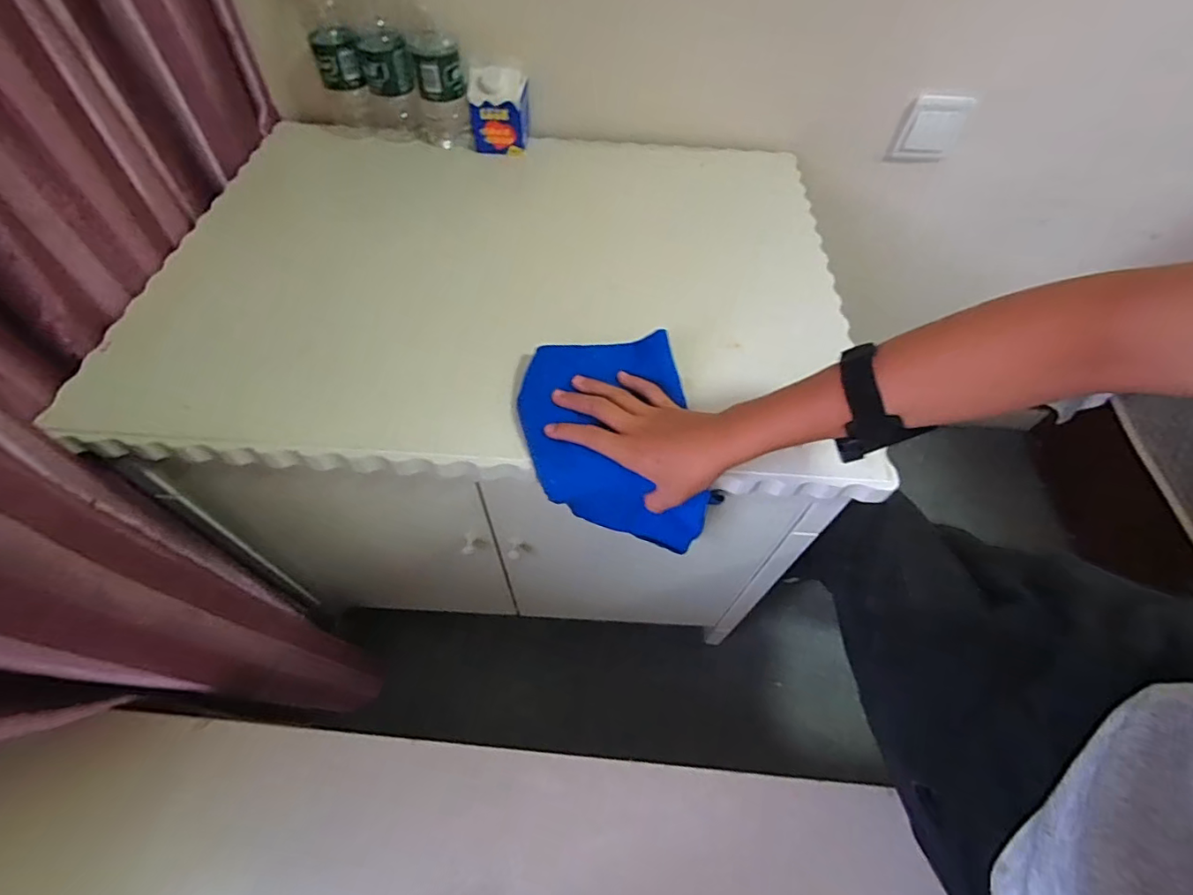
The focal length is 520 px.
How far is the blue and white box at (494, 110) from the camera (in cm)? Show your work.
Opposite edges: (498, 65), (498, 155)
Actual size: about 12.6 cm
Apparent size = 155 - 65 = 90 px
Depth = focal length * actual size / apparent size = 520 * 12.6 / 90 = 72.8 cm
